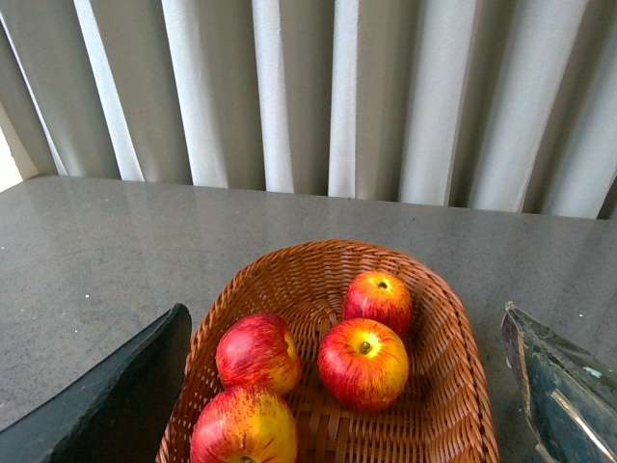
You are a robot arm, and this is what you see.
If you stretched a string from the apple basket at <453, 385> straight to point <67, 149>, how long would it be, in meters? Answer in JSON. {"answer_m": 0.827}
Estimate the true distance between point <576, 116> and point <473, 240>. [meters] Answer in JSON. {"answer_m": 0.258}
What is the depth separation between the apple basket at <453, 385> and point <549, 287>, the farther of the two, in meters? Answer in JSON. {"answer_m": 0.180}
